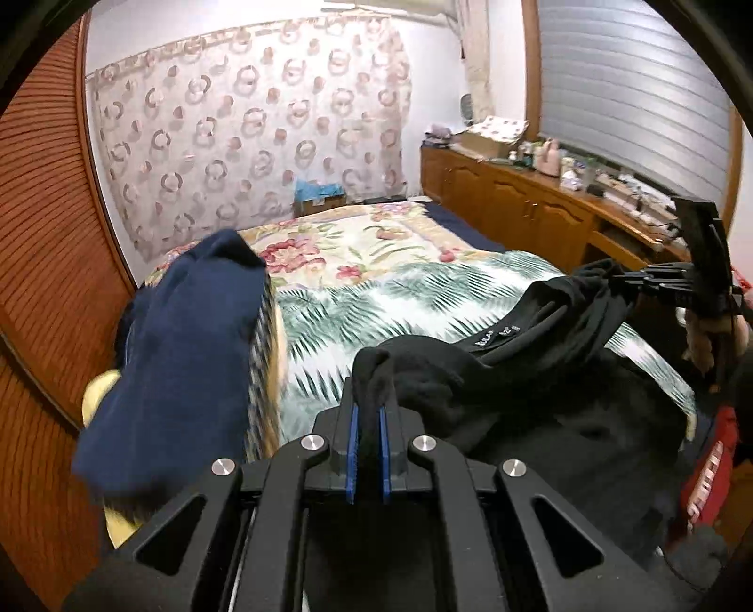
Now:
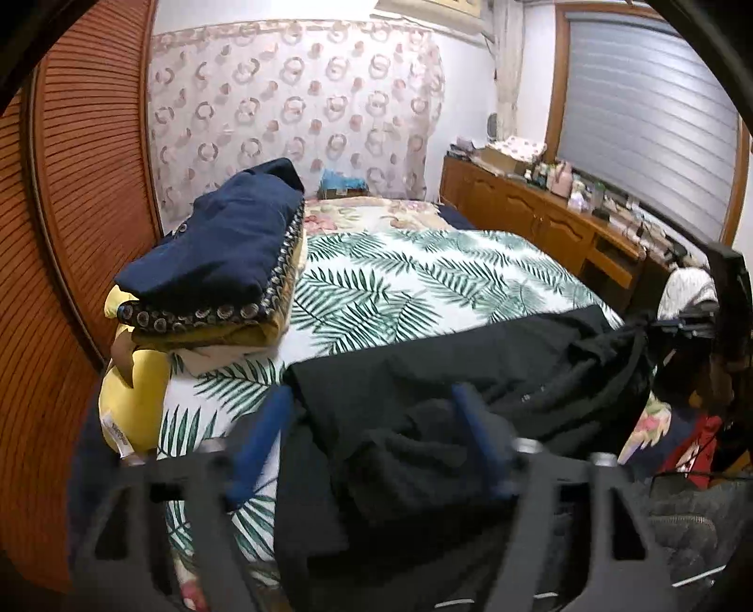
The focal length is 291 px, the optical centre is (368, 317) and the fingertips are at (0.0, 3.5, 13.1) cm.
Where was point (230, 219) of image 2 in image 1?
[172, 370]
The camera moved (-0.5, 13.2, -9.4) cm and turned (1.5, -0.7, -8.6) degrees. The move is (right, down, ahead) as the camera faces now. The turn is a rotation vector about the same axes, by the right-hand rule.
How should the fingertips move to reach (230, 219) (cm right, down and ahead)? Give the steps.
Match in image 1: (172, 370)
Lens distortion: too large to triangulate
Depth by eye: about 27.8 cm
Right of the camera: about -14.9 cm
Down from the camera: about -10.6 cm
From the fingertips = (right, down, depth) - fingertips = (-14.9, -10.6, 27.8) - (0.0, 3.5, 13.1) = (-14.9, -14.1, 14.7) cm
Between the fingers? no
